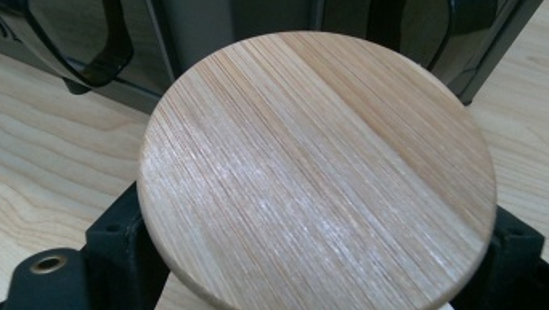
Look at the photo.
1. So how far away from us is point (126, 177) in this picture?
[a] 50 cm
[b] 83 cm
[c] 30 cm
[d] 18 cm
d
2. So how far away from us is the lid located at (318, 182) in this picture?
[a] 7 cm
[b] 14 cm
a
3. In this image, which is closer: point (98, 129) or point (341, 79)?
[a] point (341, 79)
[b] point (98, 129)
a
4. Depth reading at point (275, 45)?
[a] 4 cm
[b] 8 cm
b
